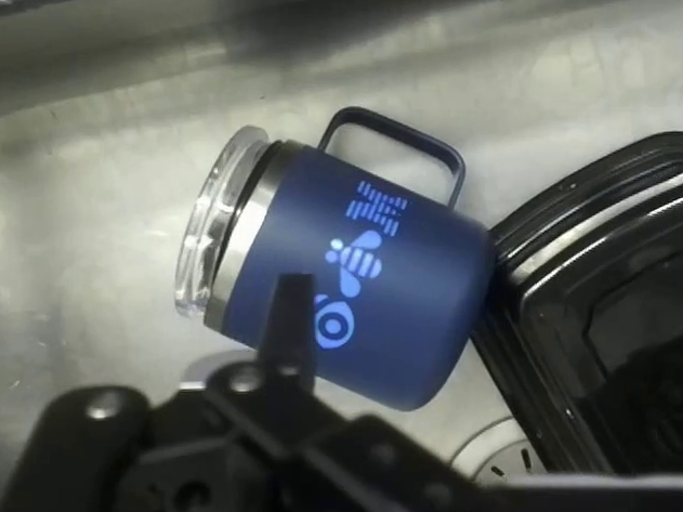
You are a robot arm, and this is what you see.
1. How far apart are the sink located at [41, 227] and the cup located at [399, 270] in real space, point to point? Give it in centimetres.
19.4
2. How far apart are the black container located at [647, 290] and pixel [367, 270] in real space, point to point? Give it in centimetres.
12.6
3. How far apart are pixel [228, 46] and pixel [195, 462] in real space, point to point? Give it in centimetres.
29.4
4. How far apart are pixel [577, 247] and pixel [407, 169] in real space, point to point? Give it in centimetres.
9.0
